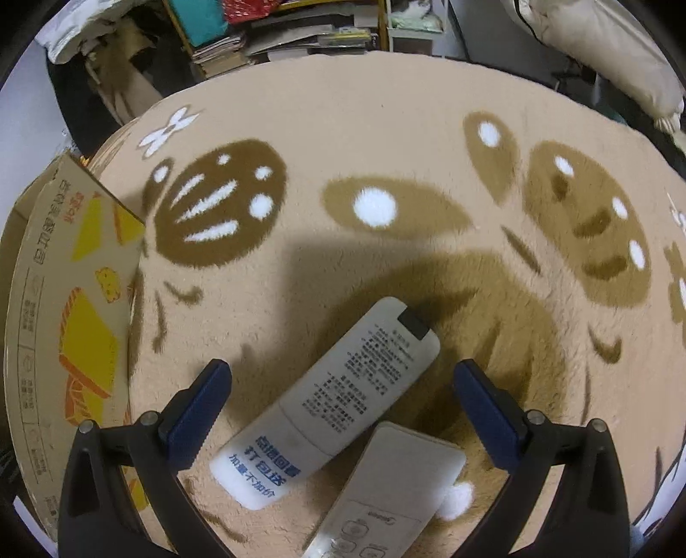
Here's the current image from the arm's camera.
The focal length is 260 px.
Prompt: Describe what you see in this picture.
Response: Two white remote-like devices lie on a beige, brown-patterned fuzzy surface between the gripper's two fingers, with a cardboard box on the left.

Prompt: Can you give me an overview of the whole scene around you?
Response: A fuzzy beige surface with brown and white designs fills most of the view, and two long white devices rest on it near your gripper. A cardboard box with yellow artwork stands at the left edge. In the background there are shelves with stacked papers and other clutter, and a pale fabric item at the upper right.

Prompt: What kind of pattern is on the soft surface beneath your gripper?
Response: Brown shapes with white spots

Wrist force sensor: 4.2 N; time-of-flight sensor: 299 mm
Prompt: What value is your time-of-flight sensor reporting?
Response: The time-of-flight sensor is reporting 299 mm.

Prompt: Please determine whether the white remote near column 334, row 399 is closer to the camera than the surface at column 527, row 238.
Response: yep

